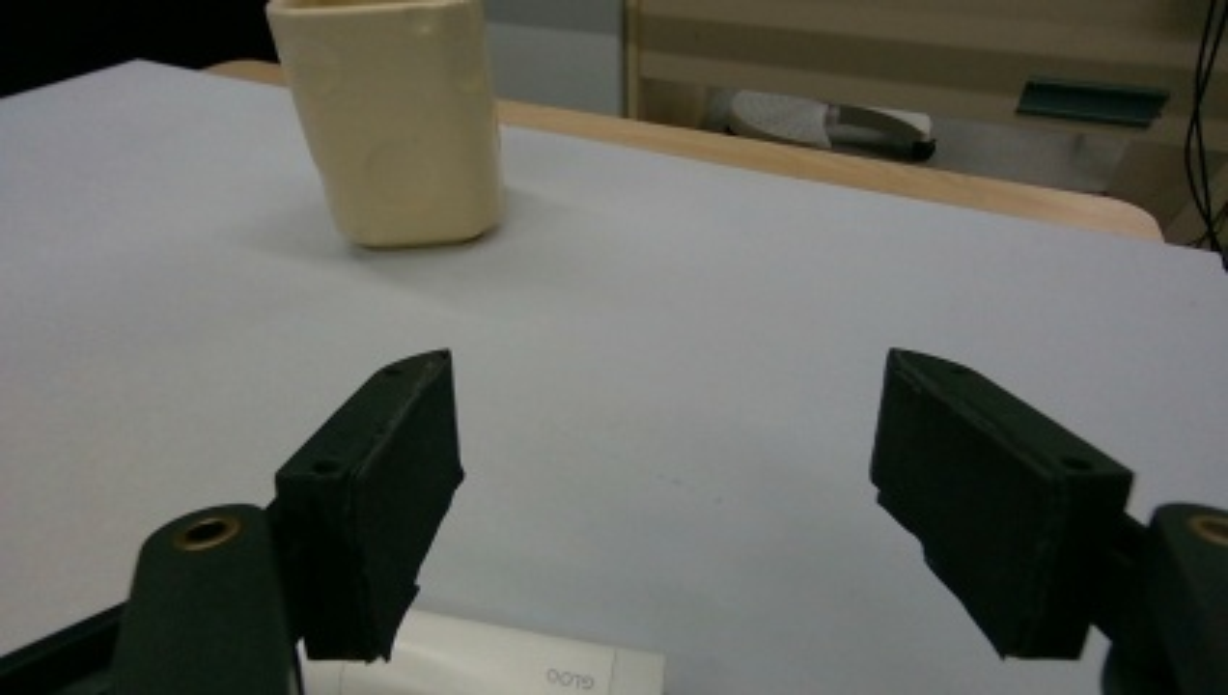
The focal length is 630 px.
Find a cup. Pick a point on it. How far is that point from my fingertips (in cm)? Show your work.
Where the fingertips would meet: pixel (662, 383), depth ≈ 11.2 cm
Cup: pixel (386, 65), depth ≈ 24.9 cm
Ahead = object depth - fingertip depth = 24.9 - 11.2 = 13.7 cm
Right of the fingertips ≈ -9.9 cm
Down from the fingertips ≈ -11.8 cm
Total distance = sqrt(ahead^2 + right^2 + down^2) = sqrt(13.7^2 + (-9.9)^2 + (-11.8)^2) = 20.6 cm
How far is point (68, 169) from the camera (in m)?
0.395
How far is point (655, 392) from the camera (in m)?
0.231
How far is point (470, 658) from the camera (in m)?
0.140
